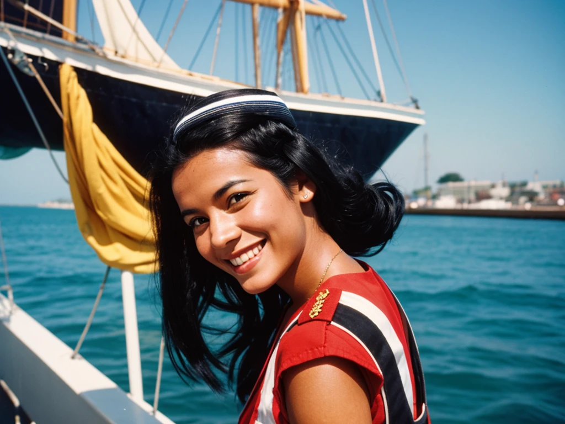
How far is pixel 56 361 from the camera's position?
95.6 inches

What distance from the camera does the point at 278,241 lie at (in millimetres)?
1047

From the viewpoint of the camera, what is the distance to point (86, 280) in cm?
1432

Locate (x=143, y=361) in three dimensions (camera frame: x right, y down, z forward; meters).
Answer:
(-1.80, 1.94, 6.15)

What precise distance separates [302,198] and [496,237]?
31076 millimetres

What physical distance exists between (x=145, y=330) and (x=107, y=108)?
5.69m

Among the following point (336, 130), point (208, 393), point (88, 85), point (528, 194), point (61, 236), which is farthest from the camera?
point (528, 194)

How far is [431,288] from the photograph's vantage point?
13.1 meters

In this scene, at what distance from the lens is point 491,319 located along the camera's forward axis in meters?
9.22

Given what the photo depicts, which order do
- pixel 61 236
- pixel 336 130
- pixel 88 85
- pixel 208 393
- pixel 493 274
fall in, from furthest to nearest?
pixel 61 236, pixel 493 274, pixel 208 393, pixel 336 130, pixel 88 85

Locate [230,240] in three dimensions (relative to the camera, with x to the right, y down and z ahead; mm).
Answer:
(-114, 62, 1040)

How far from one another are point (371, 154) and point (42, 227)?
165ft

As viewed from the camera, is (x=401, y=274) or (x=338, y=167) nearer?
(x=338, y=167)

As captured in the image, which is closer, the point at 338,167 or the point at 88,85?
the point at 338,167

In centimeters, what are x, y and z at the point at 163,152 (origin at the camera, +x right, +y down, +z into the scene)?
(-30, -15, 121)

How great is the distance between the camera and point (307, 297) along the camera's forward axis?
1162 millimetres

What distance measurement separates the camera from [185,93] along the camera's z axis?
2992 mm

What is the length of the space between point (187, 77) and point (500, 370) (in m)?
5.51

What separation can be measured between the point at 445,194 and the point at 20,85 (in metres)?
73.3

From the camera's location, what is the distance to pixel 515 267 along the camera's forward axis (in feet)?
55.1

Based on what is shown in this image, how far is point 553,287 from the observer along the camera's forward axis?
1245 cm

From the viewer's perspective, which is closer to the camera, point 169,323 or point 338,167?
point 338,167

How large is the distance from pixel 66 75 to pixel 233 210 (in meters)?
1.96
